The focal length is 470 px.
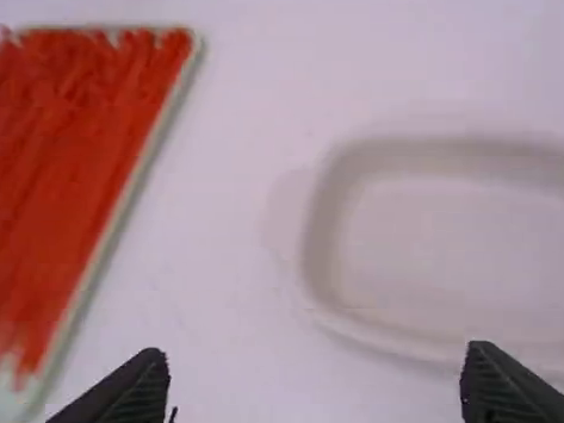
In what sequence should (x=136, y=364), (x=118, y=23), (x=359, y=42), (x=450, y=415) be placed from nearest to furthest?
1. (x=136, y=364)
2. (x=450, y=415)
3. (x=359, y=42)
4. (x=118, y=23)

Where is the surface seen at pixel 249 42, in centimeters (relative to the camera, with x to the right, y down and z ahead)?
(-3.1, -16.2, 44.7)

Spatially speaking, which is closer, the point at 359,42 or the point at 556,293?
the point at 556,293

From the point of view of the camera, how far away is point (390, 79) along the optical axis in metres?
0.379

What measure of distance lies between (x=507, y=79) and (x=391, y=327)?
21.3 centimetres

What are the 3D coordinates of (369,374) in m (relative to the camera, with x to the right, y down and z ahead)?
(0.053, 0.099, 0.282)

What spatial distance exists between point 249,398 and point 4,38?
50.0cm

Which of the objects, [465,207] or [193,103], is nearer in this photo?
[465,207]

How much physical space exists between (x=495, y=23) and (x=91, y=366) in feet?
1.353

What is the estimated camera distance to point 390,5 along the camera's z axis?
41.8cm

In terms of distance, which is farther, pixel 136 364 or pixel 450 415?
pixel 450 415

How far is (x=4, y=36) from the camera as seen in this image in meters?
0.548

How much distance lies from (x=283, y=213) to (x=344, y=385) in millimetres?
112

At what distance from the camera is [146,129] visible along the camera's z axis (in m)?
0.416

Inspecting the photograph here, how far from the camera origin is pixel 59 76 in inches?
19.07

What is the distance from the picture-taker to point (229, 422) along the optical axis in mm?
294

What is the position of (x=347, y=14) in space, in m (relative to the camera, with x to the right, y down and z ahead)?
(0.061, -0.184, 0.428)

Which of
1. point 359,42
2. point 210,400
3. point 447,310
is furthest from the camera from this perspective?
point 359,42

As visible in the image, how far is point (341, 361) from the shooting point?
11.43 inches

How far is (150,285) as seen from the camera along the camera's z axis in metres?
0.355

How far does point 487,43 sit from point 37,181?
15.89 inches

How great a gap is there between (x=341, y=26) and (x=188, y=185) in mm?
200

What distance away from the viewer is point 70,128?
1.458ft
